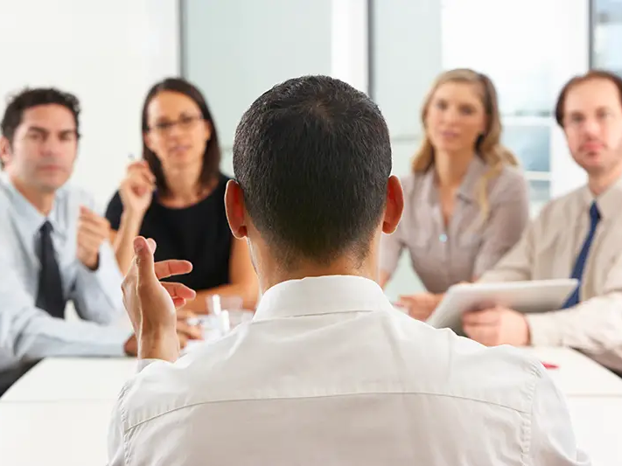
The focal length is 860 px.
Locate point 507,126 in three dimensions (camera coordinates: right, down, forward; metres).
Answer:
(1.02, -0.55, 4.47)

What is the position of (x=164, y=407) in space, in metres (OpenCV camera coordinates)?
(-0.15, 0.18, 0.87)

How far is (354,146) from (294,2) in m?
3.91

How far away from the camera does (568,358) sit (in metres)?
2.14

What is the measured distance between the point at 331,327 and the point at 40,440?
34.1 inches

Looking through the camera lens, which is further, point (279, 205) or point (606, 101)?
point (606, 101)

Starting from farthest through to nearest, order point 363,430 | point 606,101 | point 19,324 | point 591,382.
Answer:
point 606,101, point 19,324, point 591,382, point 363,430

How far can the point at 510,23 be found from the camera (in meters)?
4.40

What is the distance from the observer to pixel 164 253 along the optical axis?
3.05 metres

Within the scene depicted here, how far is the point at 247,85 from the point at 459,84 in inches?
72.4

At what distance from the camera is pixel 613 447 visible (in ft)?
4.83

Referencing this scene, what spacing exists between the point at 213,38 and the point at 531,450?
13.5ft

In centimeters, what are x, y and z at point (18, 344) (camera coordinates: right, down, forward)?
(-76, 29, 223)

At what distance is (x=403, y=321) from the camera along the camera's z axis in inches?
35.5

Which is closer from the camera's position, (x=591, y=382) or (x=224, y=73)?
(x=591, y=382)

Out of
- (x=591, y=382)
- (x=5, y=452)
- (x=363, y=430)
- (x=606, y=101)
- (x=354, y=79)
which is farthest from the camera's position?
(x=354, y=79)

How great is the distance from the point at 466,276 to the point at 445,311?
1142mm

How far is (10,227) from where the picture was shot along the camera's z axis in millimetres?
2512

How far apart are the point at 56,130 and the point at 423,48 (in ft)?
8.23

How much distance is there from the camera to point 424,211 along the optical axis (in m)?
3.21

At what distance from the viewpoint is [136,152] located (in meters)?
4.53

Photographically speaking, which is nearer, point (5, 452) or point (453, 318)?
point (5, 452)

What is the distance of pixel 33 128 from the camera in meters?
2.64
